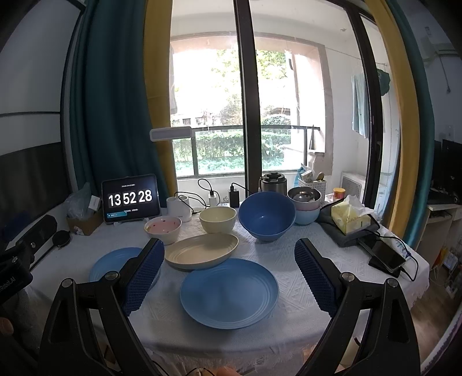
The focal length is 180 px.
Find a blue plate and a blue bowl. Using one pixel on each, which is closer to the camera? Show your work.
Blue plate: at (233, 294), depth ≈ 31.2 cm
Blue bowl: at (267, 214), depth ≈ 54.5 cm
Compare the depths: 31.2 < 54.5
Answer: blue plate
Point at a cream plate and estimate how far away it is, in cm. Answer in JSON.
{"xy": [202, 251], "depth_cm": 46.6}
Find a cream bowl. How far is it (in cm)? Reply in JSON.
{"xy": [217, 216], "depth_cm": 59.9}
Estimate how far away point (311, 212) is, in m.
0.513
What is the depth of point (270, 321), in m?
0.243
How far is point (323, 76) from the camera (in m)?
1.813
